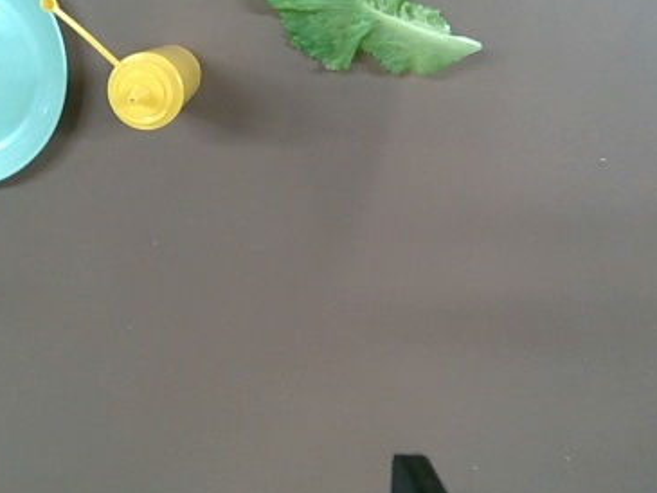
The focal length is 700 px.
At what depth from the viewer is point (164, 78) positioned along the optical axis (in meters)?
0.41

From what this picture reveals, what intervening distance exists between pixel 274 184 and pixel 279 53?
108 millimetres

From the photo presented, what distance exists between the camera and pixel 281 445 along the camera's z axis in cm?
65.8

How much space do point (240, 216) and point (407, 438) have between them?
0.26 m

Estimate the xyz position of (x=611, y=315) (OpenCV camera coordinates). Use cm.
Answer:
(24.3, 6.0, 64.3)

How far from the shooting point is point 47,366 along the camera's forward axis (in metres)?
0.62

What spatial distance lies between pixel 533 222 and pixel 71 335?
0.42 m

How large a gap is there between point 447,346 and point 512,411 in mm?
90

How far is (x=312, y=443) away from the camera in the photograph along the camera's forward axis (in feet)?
2.16

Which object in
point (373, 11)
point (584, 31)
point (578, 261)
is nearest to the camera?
point (373, 11)

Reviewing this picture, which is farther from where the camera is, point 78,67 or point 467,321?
point 467,321

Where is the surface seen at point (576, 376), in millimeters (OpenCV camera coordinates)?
(219, 116, 658)

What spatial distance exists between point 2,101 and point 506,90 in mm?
409

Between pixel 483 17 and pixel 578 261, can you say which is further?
pixel 578 261

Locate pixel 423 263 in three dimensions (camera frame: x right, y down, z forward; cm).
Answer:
(8.0, 1.4, 61.5)

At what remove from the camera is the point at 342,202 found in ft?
1.95

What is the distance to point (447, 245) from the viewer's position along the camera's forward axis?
61.2cm

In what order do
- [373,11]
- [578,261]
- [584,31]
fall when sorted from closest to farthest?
[373,11] → [584,31] → [578,261]

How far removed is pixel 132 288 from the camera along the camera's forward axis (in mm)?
601

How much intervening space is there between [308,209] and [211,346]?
15.3cm

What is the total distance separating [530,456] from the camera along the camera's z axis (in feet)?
2.23

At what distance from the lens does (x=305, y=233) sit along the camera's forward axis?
0.60m
